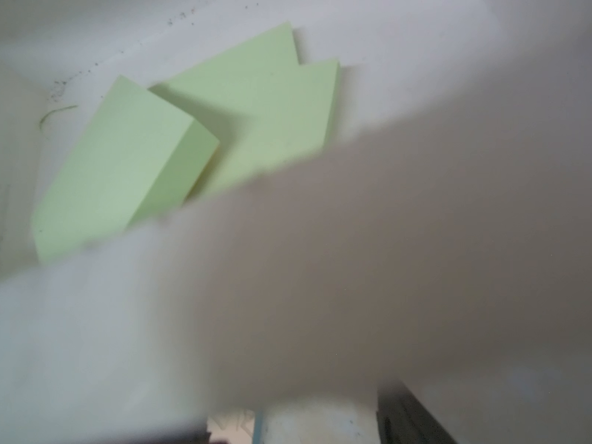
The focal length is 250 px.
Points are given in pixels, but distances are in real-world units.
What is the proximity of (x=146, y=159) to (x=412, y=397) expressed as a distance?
6.81 inches

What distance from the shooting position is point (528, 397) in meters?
0.11

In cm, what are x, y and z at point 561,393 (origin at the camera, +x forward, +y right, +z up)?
(11.1, 12.2, -7.3)

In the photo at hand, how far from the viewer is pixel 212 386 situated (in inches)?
6.01

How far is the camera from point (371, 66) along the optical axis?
17.0 centimetres

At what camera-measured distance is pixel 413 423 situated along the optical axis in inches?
2.60

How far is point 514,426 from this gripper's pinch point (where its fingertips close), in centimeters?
10.8

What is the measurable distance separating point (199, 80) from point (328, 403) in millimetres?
219

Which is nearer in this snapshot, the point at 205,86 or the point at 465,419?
the point at 465,419

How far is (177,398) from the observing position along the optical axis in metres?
0.15

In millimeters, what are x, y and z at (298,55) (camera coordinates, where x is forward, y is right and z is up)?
(185, 2, 113)

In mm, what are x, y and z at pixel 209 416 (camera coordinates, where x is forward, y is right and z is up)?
(146, -52, -110)

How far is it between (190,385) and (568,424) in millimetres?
196

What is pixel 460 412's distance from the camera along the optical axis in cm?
11.9

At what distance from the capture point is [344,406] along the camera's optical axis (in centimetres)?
13.3

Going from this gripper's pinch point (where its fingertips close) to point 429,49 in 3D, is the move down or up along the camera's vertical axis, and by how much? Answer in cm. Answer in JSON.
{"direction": "up", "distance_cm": 15.9}

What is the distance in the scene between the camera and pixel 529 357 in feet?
0.39

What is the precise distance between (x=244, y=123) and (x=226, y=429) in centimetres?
17.6

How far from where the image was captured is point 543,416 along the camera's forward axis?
111 mm

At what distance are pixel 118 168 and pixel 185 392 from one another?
141mm

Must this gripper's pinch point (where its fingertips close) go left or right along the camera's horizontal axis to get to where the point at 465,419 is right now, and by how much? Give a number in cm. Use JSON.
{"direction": "right", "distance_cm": 8.2}

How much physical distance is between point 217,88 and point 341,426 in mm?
213

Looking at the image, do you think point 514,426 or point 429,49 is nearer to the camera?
point 514,426

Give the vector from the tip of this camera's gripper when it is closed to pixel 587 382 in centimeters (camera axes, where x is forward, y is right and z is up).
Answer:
(1.7, 13.2, -1.4)

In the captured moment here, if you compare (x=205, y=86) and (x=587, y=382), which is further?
(x=205, y=86)
